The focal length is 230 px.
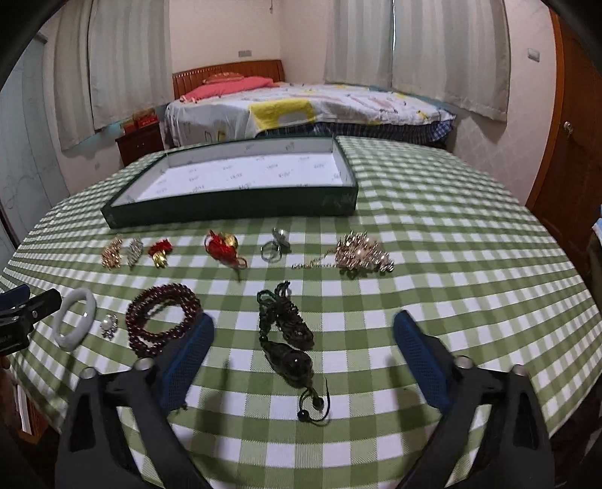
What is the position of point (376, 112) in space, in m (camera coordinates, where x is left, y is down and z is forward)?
(-0.310, -0.597, 0.821)

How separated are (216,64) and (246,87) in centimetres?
67.7

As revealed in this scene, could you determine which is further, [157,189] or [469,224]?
[157,189]

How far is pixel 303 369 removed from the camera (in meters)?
0.113

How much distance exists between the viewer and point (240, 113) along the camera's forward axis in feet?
1.909

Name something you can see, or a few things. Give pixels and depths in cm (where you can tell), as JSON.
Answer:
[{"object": "silver ring", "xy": [275, 245]}, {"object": "small pearl brooch", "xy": [108, 325]}, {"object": "gold spiky hairpiece", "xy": [361, 252], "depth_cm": 17.8}, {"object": "bangle", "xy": [75, 319]}, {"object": "box", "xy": [232, 207], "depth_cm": 22.9}, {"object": "dark red bead necklace", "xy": [158, 322]}]

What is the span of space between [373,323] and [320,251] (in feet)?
0.261

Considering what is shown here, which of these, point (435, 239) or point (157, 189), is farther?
point (157, 189)

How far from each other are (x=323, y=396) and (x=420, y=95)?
6.076 ft

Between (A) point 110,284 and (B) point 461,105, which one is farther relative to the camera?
(B) point 461,105

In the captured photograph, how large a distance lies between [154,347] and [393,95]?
5.779ft

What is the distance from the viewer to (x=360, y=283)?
17.3cm

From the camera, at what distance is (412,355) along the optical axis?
0.289 feet

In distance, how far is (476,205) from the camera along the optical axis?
268 mm

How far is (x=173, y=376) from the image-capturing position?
6.6 cm

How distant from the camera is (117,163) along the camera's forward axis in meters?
1.771

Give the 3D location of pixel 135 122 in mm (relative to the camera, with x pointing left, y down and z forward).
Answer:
(1648, -1260, 1528)

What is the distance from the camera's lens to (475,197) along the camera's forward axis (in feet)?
0.936
